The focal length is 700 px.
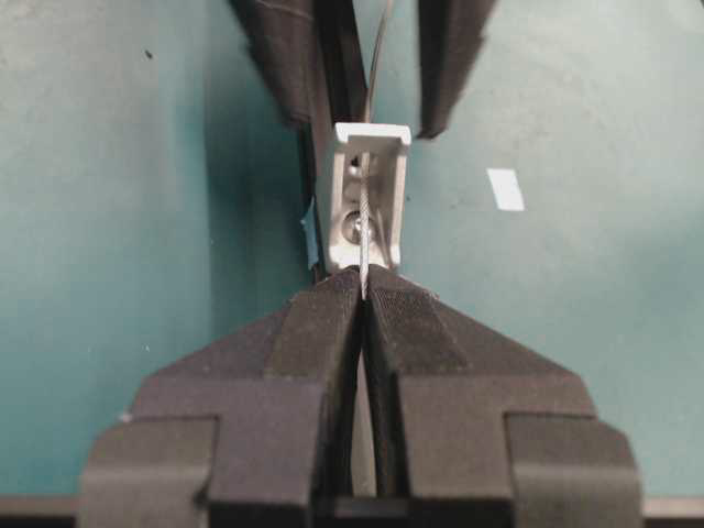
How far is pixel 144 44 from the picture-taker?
250 millimetres

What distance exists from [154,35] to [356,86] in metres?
0.088

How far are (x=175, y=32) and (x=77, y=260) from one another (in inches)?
3.92

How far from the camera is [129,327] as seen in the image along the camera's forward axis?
0.411ft

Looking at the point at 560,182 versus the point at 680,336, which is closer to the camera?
the point at 680,336

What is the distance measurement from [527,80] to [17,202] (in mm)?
198

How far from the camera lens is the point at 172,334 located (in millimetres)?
147

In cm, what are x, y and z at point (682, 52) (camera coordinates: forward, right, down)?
(31.7, 15.6, -9.4)

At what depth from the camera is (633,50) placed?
31.0 centimetres

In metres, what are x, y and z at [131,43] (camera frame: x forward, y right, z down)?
(0.249, -0.075, -0.077)

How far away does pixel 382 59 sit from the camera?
27.3cm

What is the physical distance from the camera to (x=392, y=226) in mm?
179

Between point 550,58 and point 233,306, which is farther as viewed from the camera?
point 550,58

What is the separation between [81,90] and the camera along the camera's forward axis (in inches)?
9.24

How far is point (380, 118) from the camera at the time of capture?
25.9cm

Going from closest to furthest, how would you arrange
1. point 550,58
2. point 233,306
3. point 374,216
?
1. point 374,216
2. point 233,306
3. point 550,58

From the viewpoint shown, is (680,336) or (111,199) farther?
(680,336)

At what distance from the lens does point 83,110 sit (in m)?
0.231

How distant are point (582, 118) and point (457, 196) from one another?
0.242ft

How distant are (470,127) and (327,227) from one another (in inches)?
4.37

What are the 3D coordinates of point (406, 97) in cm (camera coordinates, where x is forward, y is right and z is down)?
(26.7, 2.5, -6.2)

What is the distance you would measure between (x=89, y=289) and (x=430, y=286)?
105mm

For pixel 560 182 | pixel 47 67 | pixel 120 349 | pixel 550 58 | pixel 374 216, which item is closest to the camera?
pixel 120 349
